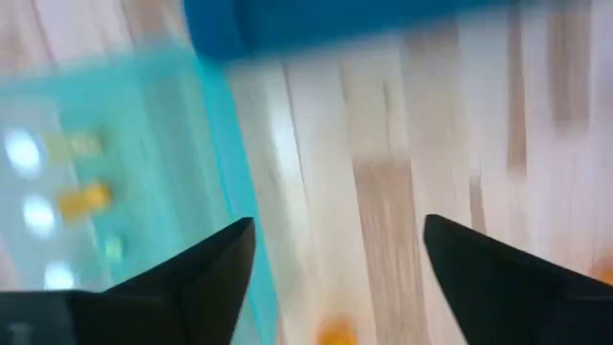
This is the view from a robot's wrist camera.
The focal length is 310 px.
Compared with the point at column 333, row 60, is the point at column 299, row 298 closer to the camera?
No
What depth does the camera see the point at column 313, row 290 at (cm)?
28.6 cm
What's the distance to the point at column 578, row 90 from the camera position (cm)?
22.6 cm
how far between the point at column 380, row 136 and the point at column 424, row 129
Measure in cm.
3.5 cm
